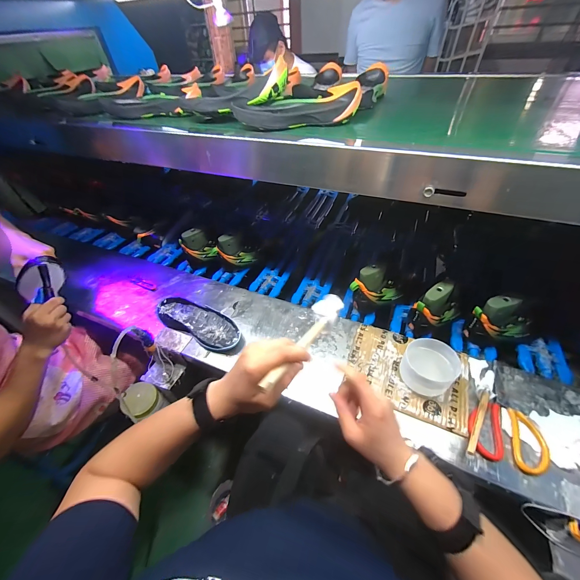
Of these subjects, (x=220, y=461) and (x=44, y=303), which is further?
(x=220, y=461)

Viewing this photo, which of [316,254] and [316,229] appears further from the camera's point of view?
[316,229]

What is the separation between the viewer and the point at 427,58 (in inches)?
53.26

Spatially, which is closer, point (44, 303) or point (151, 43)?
point (44, 303)

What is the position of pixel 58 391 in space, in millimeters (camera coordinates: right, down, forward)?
(-587, 258, 660)

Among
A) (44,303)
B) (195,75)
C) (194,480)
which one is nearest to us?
(44,303)

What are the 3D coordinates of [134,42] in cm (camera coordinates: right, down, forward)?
(-87.4, -138.9, 145.7)

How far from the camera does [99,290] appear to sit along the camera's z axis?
2.544 ft

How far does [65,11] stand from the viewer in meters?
1.15

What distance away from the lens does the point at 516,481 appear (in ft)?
1.40

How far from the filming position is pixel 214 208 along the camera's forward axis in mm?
1199

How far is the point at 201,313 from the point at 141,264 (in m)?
0.36

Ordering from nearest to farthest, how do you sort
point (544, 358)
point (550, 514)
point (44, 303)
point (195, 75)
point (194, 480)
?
point (550, 514) < point (44, 303) < point (544, 358) < point (195, 75) < point (194, 480)

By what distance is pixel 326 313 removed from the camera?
1.178ft

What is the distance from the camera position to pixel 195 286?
774mm

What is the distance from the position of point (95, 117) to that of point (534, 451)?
1.28 metres

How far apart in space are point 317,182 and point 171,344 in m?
1.03

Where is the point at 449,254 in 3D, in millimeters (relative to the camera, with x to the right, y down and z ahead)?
(556, -125, 906)

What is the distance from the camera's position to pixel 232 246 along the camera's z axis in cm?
79.8

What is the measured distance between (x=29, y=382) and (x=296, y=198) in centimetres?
106.7

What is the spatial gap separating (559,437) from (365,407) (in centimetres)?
44.1

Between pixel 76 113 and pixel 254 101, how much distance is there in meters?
0.54

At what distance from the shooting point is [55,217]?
1.06 m
